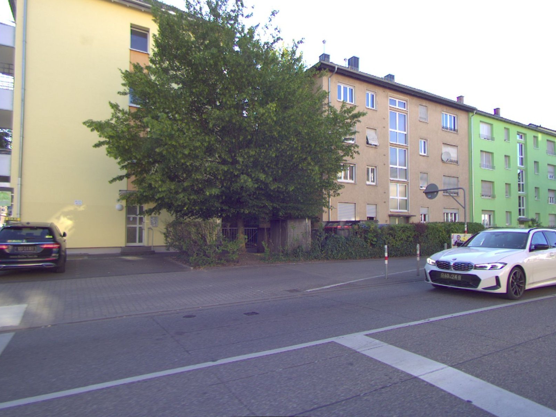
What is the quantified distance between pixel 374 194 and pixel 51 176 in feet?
66.6

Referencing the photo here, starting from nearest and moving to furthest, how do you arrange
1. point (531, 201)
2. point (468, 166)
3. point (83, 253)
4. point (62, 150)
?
point (83, 253) → point (62, 150) → point (468, 166) → point (531, 201)

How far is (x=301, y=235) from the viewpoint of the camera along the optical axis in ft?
53.1

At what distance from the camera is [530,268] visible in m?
7.46

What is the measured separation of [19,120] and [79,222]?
4.80m

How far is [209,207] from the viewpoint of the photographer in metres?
13.2

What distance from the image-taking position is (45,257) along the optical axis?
920cm

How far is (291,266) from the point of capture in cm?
1138

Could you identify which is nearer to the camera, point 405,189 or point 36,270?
point 36,270

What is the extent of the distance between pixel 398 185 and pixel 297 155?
18.1m

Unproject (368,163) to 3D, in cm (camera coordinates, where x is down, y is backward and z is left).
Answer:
(-323, -2583, -679)

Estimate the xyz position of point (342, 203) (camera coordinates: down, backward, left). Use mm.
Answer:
(-346, -24232, -4534)

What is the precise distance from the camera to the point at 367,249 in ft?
49.6

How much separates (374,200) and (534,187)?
980 inches

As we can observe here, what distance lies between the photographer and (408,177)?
91.3 feet

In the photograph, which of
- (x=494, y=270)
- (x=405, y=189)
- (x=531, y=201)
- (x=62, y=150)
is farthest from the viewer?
(x=531, y=201)

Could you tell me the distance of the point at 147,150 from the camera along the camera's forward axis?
12.0 m

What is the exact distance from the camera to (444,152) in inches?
1175

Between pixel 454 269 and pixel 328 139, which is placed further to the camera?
pixel 328 139

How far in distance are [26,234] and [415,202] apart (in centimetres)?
2618

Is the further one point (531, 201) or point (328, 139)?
point (531, 201)

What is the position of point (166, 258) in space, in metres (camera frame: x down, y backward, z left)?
(1.84, -13.12, 4.31)

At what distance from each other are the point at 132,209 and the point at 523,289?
52.6 ft
